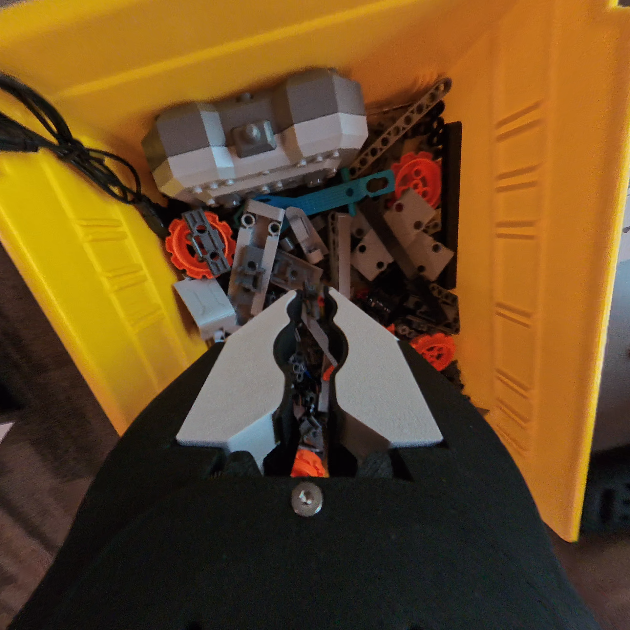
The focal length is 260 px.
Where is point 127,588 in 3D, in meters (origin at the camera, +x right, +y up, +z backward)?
(-0.029, -0.042, -0.040)

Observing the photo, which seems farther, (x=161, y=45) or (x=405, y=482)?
(x=161, y=45)

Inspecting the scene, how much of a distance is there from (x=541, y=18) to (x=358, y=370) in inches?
5.85

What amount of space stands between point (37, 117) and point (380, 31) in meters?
0.13

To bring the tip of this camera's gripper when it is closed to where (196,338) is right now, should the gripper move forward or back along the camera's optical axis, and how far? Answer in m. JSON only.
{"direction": "forward", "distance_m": 0.025}

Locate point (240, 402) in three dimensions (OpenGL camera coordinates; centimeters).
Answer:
(-2.1, -2.4, -7.3)

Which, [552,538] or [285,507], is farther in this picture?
[552,538]

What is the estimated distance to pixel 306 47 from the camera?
0.10m

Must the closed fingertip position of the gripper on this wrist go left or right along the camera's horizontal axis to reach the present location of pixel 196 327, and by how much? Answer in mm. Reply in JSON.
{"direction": "left", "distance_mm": 80}

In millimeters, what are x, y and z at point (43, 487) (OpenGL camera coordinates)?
(-1211, -769, -1179)

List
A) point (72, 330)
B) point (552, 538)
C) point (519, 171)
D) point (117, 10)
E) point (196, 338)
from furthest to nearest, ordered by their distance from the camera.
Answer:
point (552, 538) → point (196, 338) → point (519, 171) → point (72, 330) → point (117, 10)

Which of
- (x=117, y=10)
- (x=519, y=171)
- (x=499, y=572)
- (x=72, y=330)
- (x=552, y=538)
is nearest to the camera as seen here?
(x=499, y=572)

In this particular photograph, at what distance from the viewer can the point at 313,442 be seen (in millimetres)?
209

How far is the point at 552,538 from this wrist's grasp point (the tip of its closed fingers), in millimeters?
487

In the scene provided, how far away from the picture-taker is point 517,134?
4.70 inches

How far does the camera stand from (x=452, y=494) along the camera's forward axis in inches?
2.13

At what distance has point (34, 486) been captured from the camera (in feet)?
3.85

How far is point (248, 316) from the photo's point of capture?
0.599ft

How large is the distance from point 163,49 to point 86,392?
51.85 inches

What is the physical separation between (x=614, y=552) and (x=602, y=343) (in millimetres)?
367

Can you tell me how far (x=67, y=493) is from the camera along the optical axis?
1.20m

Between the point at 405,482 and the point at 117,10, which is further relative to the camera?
the point at 117,10

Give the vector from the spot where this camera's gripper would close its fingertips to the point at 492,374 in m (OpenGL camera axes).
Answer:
(0.121, -0.055, -0.027)

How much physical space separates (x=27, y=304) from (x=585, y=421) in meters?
1.36

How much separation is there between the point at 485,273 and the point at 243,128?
152 millimetres

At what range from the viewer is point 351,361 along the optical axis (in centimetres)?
8.7

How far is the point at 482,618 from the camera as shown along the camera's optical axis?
38 mm
